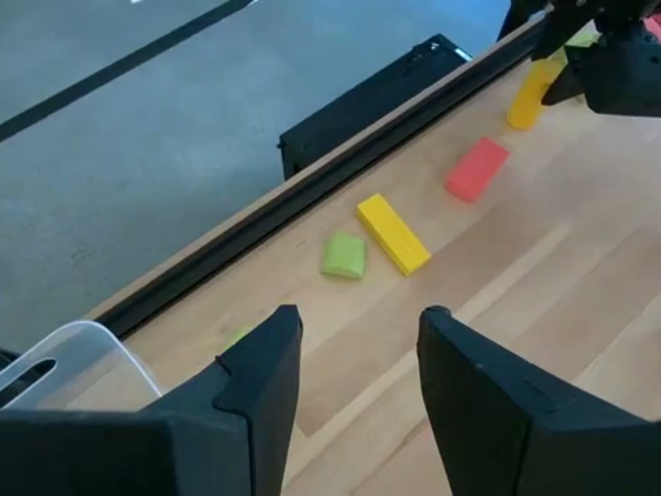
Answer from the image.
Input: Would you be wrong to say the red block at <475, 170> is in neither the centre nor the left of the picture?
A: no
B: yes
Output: A
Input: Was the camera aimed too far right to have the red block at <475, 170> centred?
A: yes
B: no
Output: B
